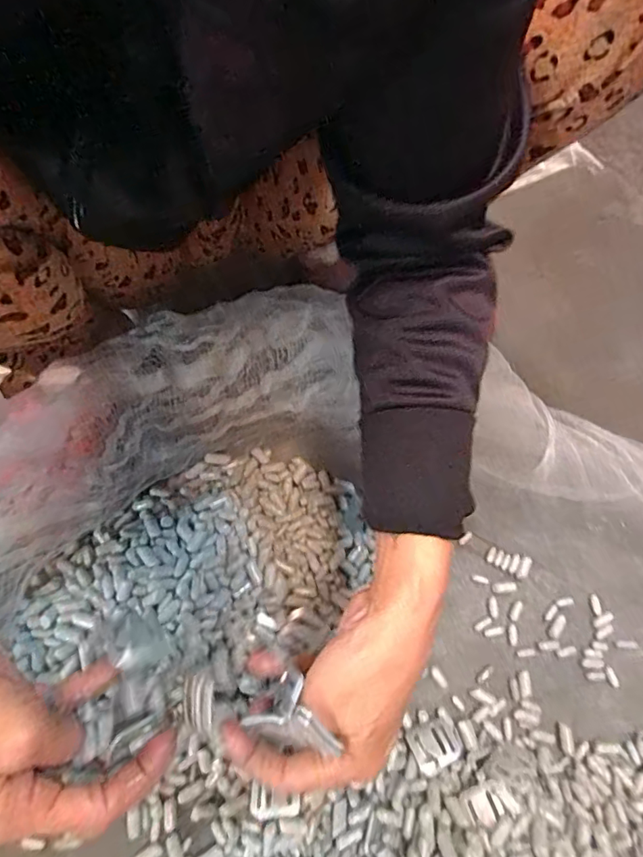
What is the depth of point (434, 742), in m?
0.375
